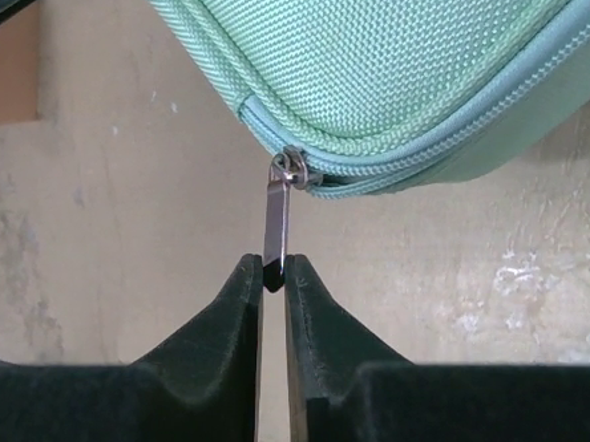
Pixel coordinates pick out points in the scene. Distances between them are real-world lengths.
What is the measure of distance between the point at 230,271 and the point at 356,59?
250 millimetres

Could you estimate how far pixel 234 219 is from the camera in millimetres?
353

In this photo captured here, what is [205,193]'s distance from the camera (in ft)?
1.195

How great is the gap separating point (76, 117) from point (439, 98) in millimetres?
380

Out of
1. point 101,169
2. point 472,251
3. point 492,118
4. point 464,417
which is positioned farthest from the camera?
point 101,169

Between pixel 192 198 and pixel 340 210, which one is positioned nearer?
pixel 340 210

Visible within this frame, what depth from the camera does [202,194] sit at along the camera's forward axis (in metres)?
0.366

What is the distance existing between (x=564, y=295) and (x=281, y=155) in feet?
0.513

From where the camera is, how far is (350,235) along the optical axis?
0.982ft

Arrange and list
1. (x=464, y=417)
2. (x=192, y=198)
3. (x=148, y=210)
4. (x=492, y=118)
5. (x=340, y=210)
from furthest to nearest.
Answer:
1. (x=148, y=210)
2. (x=192, y=198)
3. (x=340, y=210)
4. (x=492, y=118)
5. (x=464, y=417)

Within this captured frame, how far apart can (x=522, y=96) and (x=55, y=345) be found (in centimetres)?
54.2

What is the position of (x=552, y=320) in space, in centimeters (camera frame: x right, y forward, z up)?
(10.7, 24.3, -4.1)

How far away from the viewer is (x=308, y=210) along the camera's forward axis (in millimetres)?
313

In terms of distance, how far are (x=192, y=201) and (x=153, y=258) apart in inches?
2.71

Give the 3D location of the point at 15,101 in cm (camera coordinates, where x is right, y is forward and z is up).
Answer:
(-22.8, 46.0, 9.7)

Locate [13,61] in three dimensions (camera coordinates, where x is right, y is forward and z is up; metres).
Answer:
(-0.222, 0.444, 0.126)

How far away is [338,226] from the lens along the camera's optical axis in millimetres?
303

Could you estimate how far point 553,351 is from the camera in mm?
245

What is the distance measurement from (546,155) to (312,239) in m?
0.130

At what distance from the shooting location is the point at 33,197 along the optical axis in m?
0.516

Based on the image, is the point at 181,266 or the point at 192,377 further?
the point at 181,266

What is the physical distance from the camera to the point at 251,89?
0.146 meters
